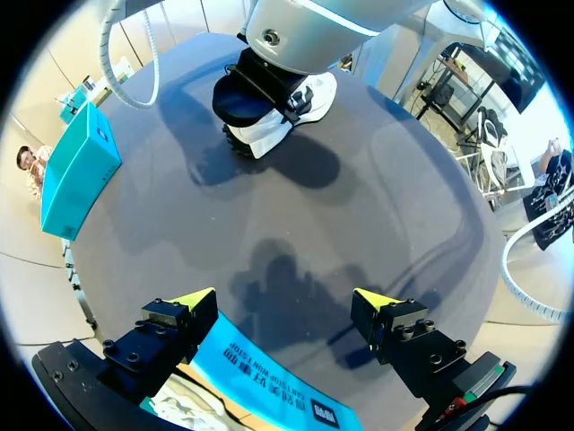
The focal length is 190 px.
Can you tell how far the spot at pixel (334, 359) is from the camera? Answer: 24.5 cm
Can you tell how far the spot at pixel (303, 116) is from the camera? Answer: 33.5 cm
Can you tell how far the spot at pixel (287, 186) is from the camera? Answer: 32.0 cm
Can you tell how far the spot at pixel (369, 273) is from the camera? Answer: 28.3 cm
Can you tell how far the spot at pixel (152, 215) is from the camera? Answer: 30.7 cm
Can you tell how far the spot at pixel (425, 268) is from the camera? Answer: 28.3 cm
